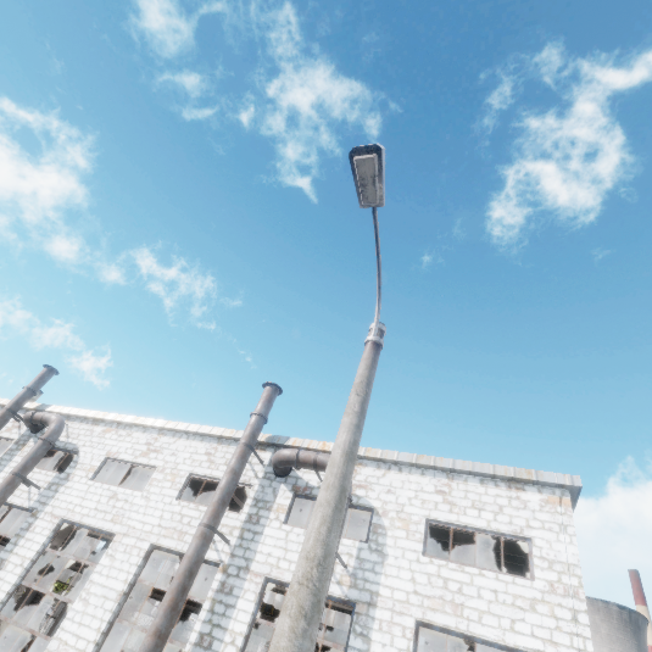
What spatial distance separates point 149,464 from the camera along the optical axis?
53.3ft

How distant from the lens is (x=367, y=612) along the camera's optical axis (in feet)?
35.3

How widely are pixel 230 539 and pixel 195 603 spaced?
20.7 meters

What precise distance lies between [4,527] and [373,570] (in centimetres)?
4371

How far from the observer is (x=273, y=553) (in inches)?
492

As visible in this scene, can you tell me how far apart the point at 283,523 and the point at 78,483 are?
370 inches

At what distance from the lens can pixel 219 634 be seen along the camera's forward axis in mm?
11327

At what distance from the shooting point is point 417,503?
12.4m

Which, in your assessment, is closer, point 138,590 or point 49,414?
point 49,414

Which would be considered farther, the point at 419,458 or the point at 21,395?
the point at 21,395

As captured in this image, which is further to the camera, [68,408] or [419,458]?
[68,408]

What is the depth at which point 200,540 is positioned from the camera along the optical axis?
1213cm

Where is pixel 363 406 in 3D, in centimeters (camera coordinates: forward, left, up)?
(507, -49, -106)

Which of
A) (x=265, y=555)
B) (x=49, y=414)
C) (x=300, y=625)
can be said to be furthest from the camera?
(x=49, y=414)

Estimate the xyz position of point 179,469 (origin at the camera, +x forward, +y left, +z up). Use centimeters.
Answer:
(1569, 574, -573)

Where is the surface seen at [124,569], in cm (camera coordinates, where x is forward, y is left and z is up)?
(1337, 666, -814)

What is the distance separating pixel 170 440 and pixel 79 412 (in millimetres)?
5857

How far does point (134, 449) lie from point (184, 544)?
538 cm

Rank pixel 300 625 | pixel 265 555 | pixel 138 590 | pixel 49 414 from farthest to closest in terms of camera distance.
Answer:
1. pixel 138 590
2. pixel 49 414
3. pixel 265 555
4. pixel 300 625

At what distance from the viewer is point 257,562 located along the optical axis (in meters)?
12.4

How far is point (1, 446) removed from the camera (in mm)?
26205

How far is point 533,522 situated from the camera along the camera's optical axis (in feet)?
36.9

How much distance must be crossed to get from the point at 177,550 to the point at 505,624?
32.9ft
